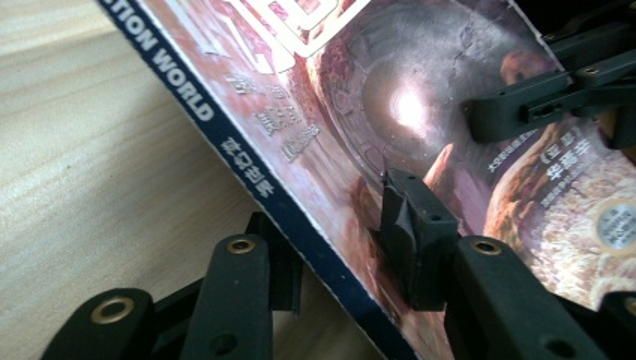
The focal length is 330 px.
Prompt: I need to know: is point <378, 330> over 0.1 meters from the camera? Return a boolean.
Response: false

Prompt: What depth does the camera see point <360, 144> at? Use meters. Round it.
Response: 0.13 meters

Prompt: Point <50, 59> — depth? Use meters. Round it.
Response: 0.12 meters

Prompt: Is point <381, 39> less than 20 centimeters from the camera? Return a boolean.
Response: true

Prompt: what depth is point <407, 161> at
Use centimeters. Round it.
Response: 15 centimeters

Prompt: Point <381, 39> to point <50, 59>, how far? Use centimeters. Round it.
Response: 13 centimeters

